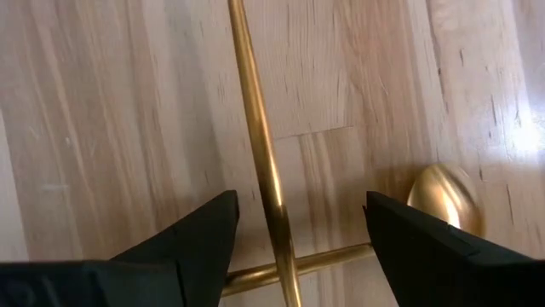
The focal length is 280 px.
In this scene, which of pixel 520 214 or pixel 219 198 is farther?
pixel 520 214

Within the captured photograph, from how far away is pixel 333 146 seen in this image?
4.47 inches

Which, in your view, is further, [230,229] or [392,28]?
[392,28]

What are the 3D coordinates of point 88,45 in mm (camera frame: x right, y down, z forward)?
(-70, -39, 100)

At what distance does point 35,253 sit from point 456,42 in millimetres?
189

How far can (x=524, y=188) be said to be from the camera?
0.128 m

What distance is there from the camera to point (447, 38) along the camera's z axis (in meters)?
0.123

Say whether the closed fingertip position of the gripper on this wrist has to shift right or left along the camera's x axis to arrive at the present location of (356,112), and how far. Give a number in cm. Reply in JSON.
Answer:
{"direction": "right", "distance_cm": 2.2}

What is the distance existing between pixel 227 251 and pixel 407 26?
11.8 cm

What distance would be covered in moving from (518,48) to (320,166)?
11.2cm

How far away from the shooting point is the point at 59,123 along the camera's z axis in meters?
0.098

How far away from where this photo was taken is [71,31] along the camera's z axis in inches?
3.91

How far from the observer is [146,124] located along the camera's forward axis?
102 millimetres

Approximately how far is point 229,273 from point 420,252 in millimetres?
68

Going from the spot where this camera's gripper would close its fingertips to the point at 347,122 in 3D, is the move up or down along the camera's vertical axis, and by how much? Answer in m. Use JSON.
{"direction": "up", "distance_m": 0.031}

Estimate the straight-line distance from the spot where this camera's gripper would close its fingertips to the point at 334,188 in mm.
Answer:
14

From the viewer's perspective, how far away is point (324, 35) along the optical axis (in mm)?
114

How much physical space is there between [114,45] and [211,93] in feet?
0.129

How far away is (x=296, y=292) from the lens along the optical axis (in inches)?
4.01

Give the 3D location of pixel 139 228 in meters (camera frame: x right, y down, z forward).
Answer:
(-0.051, 0.028, 0.101)

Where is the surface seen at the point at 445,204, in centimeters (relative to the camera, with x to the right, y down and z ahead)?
(7.1, 2.2, 11.6)

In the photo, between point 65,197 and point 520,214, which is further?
point 520,214

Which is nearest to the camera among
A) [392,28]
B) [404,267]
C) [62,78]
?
[404,267]

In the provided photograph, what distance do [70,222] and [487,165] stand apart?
0.569 feet

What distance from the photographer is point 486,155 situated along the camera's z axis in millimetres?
125

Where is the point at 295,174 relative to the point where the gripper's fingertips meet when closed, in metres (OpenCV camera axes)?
(-0.004, -0.010, 0.002)

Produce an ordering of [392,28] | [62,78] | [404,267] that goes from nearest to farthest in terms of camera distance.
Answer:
[404,267] < [62,78] < [392,28]
